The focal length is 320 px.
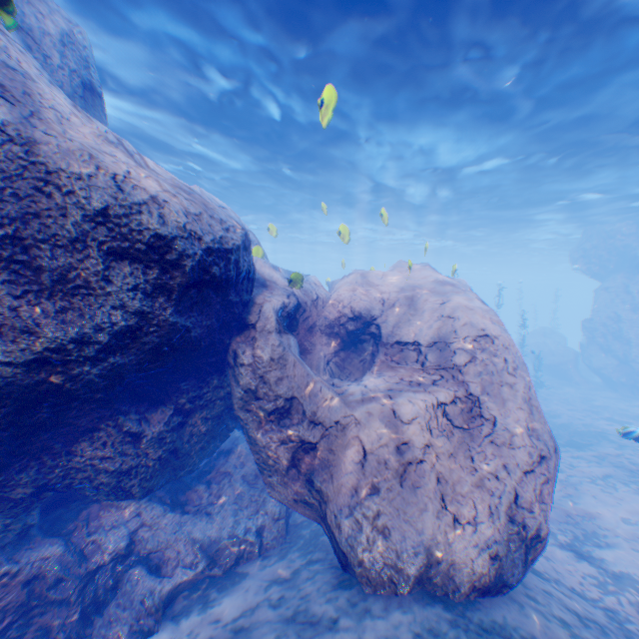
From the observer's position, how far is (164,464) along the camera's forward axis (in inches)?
228

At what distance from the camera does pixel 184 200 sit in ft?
14.3

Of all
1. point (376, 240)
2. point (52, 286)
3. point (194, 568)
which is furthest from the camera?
point (376, 240)

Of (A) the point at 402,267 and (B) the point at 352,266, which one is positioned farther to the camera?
(B) the point at 352,266

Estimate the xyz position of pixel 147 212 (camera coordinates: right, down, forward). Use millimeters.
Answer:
(-2069, -1289, 3838)

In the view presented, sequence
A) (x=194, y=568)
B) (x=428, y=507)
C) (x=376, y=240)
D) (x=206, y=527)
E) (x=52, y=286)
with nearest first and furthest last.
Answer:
(x=52, y=286)
(x=428, y=507)
(x=194, y=568)
(x=206, y=527)
(x=376, y=240)

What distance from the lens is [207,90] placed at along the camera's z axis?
36.6 ft

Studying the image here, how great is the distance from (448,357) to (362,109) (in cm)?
1005

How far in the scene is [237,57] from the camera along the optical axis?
9500 mm

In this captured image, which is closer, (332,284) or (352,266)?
(332,284)

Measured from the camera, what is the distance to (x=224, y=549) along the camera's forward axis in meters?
6.32

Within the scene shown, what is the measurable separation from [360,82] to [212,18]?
460 centimetres

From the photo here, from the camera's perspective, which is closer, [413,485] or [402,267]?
[413,485]

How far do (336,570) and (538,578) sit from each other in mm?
3812

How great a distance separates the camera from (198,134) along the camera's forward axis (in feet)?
47.0

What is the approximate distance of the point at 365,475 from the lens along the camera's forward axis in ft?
17.0

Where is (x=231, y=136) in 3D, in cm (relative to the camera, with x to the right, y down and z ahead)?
(-397, -823, 1434)

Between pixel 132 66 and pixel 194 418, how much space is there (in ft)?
37.0

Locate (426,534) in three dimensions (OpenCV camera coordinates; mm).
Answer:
(1590, 3188, 4734)

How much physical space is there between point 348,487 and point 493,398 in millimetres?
3113

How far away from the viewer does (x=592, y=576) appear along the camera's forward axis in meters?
6.86

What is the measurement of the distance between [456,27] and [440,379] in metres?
8.80

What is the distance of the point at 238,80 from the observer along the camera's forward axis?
10.5 m
